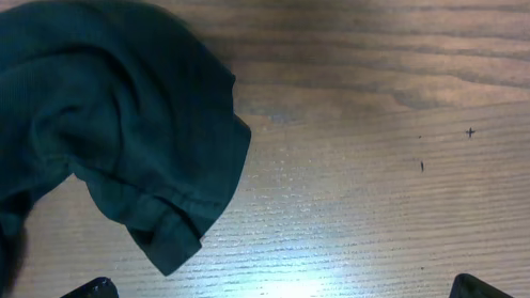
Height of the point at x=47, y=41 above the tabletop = 1 inch
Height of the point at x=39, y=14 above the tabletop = 1 inch
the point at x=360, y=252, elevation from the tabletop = 0 inches
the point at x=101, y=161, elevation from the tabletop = 1 inch
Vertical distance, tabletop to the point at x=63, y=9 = 1 inch
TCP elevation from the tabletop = 5 inches
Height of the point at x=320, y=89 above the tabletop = 0 inches
